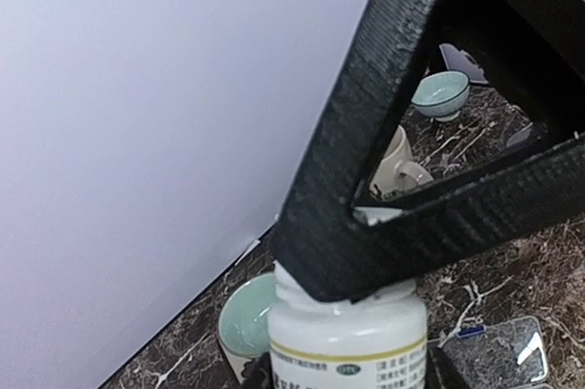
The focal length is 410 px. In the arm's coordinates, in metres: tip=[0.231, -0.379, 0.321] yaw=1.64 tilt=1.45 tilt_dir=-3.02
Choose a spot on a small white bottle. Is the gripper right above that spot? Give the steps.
Small white bottle: pixel (347, 360)
Spot straight below the gripper: (353, 367)
Offset right in the picture ≈ 0.009 m
Offset up in the picture ≈ -0.013 m
Picture right, in the arm's axes = (cos(yaw), sin(yaw)) = (cos(1.64), sin(1.64)) = (-0.069, 0.998)
Picture up, in the arm's axes = (-sin(yaw), cos(yaw)) = (-0.998, -0.069)
Move = offset right × picture right + offset up × picture up = 0.009 × (-0.069, 0.998) + (-0.013) × (-0.998, -0.069) = (0.012, 0.010) m
New position = tip + move = (0.231, -0.379) + (0.012, 0.010) = (0.243, -0.369) m
Distance to move = √(0.012² + 0.010²) = 0.016 m
Lined up (within 0.02 m)? 0.016 < 0.02, so yes
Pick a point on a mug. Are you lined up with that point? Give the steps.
Mug: pixel (242, 322)
Spot straight below the gripper: (353, 367)
Offset right in the picture ≈ -0.249 m
Offset up in the picture ≈ 0.233 m
Picture right, in the arm's axes = (cos(yaw), sin(yaw)) = (cos(1.64), sin(1.64)) = (-0.069, 0.998)
Picture up, in the arm's axes = (-sin(yaw), cos(yaw)) = (-0.998, -0.069)
Move = offset right × picture right + offset up × picture up = -0.249 × (-0.069, 0.998) + 0.233 × (-0.998, -0.069) = (-0.215, -0.265) m
New position = tip + move = (0.231, -0.379) + (-0.215, -0.265) = (0.016, -0.644) m
Distance to move = √((-0.215)² + (-0.265)²) = 0.341 m
Lined up (within 0.02 m)? 0.341 ≥ 0.02, so no
